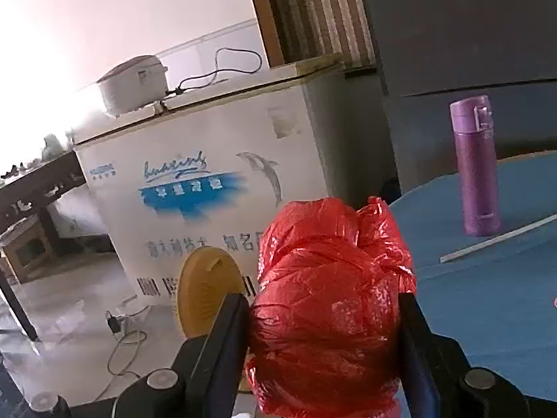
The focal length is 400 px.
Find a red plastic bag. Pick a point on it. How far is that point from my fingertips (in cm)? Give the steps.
Where the fingertips would meet: at (314, 303), depth ≈ 13.1 cm
Red plastic bag: at (332, 266), depth ≈ 10.8 cm
Forward = object depth - fingertip depth = 10.8 - 13.1 = -2.3 cm
Right of the fingertips ≈ 0.5 cm
Down from the fingertips ≈ -1.7 cm
Straight-line distance = sqrt(forward^2 + right^2 + down^2) = sqrt((-2.3)^2 + 0.5^2 + (-1.7)^2) = 2.9 cm
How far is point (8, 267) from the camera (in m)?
2.46
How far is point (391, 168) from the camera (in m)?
1.73
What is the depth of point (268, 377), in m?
0.10
